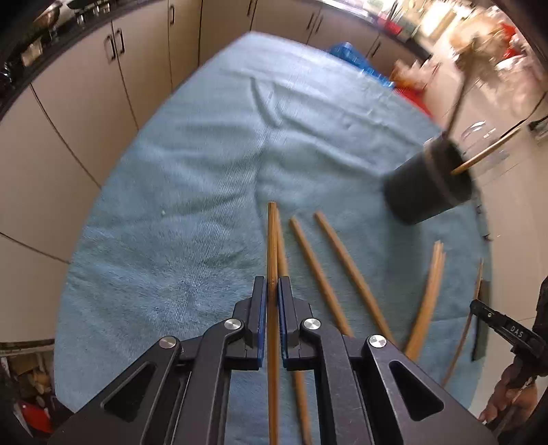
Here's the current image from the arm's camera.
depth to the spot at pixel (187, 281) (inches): 6
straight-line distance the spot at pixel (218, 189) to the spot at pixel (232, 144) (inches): 2
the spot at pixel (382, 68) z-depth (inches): 36
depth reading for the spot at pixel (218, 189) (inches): 7
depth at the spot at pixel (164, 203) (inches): 7
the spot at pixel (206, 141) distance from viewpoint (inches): 8
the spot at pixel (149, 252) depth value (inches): 6
